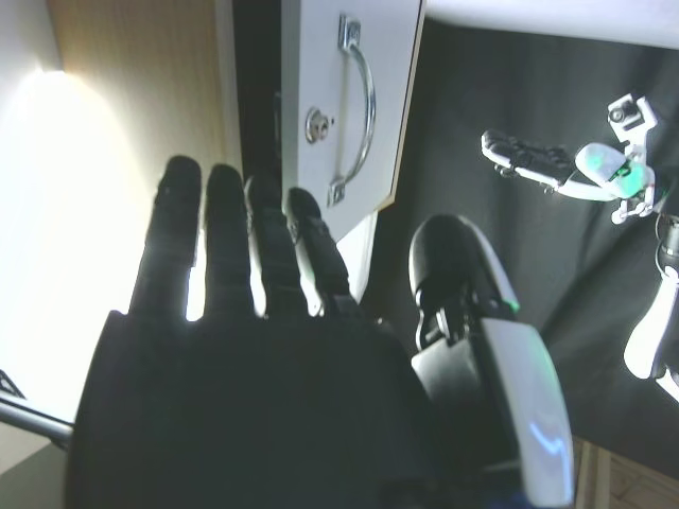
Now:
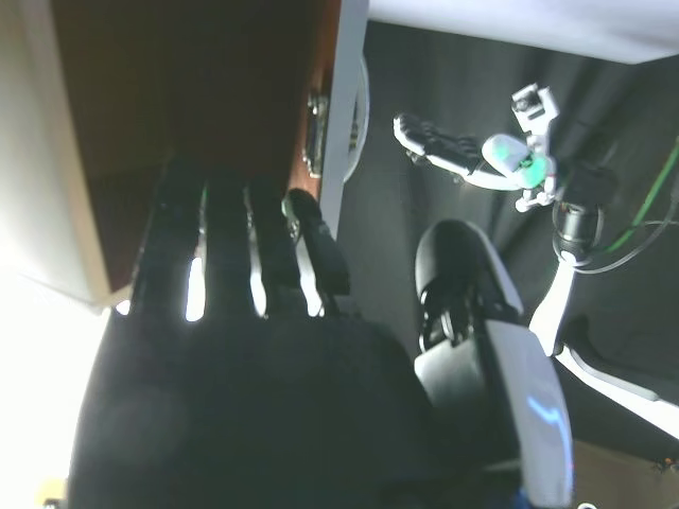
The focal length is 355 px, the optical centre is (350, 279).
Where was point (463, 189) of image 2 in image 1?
[552, 199]
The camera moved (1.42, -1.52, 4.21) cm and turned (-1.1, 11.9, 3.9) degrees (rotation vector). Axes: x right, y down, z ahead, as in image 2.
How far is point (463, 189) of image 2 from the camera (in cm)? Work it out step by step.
In image 1: (552, 199)
Lens distortion: small
With the camera's turn undone = (552, 199) rotated by (1.1, -11.9, -3.9) degrees = (459, 189)
Disparity in x = 459 - 463 = -4 px, too small to triangulate
Depth ≈ 105.0 cm
